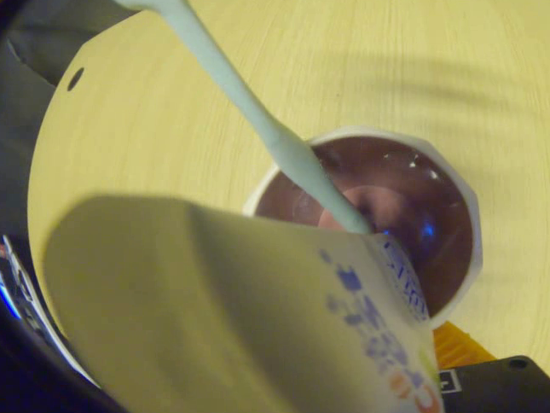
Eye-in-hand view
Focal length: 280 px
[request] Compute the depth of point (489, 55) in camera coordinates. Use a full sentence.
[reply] The z-distance from the camera to point (489, 55) is 14.3 cm.
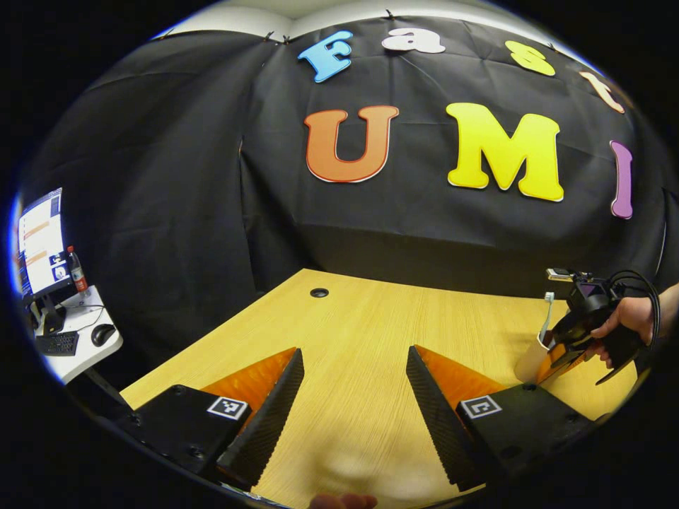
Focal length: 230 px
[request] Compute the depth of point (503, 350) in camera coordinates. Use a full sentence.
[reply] The z-distance from the camera to point (503, 350) is 32.3 cm.
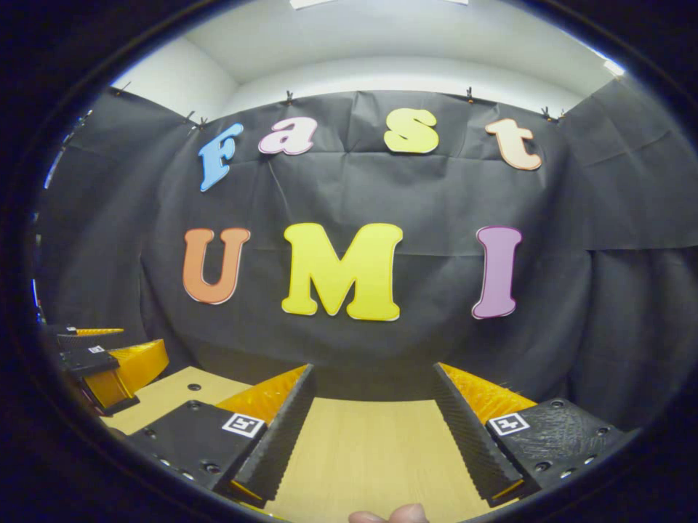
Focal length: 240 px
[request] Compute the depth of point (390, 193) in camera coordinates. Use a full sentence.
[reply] The z-distance from the camera to point (390, 193) is 65.3 cm.
